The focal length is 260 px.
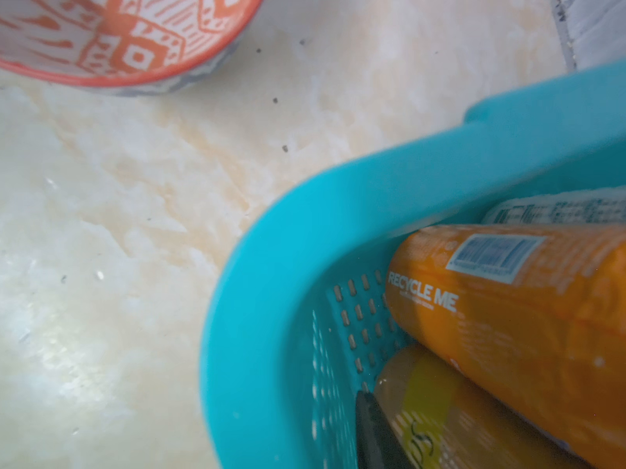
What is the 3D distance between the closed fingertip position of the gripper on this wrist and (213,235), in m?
0.089

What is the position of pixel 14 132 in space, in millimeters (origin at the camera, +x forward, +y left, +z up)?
(121, 127, 41)

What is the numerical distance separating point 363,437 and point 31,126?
174mm

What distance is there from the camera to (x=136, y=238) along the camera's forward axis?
0.428ft

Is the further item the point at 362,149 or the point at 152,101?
the point at 362,149

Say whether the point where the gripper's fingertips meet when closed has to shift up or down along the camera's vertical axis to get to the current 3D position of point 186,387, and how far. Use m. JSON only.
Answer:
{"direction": "down", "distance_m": 0.020}

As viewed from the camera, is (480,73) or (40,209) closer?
(40,209)

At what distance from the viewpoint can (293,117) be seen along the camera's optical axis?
143 millimetres

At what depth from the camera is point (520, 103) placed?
0.059 m

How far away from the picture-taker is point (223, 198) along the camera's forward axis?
0.448ft

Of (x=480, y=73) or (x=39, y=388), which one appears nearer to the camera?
(x=39, y=388)

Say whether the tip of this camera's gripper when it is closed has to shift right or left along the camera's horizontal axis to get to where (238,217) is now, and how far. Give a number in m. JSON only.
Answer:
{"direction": "left", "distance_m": 0.044}

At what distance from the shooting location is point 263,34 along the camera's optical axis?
0.137 metres

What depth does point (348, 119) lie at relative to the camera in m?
0.150

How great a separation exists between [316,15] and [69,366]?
203mm

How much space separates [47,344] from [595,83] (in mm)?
217

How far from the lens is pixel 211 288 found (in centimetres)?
13.7

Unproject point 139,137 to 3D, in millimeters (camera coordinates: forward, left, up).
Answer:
(128, 80, 42)

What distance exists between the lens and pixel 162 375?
0.445 feet

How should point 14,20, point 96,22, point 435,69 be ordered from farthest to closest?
1. point 435,69
2. point 96,22
3. point 14,20

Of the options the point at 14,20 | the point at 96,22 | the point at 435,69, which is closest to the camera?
the point at 14,20

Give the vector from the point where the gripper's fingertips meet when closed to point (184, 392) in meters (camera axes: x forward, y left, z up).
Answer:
(0.045, 0.072, -0.022)

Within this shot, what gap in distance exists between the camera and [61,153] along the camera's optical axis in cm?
12.4

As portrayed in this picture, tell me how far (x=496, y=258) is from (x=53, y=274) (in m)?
0.179

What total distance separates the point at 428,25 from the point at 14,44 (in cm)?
18.7

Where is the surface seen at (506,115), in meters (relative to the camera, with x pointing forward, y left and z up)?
(0.059, -0.045, 0.025)
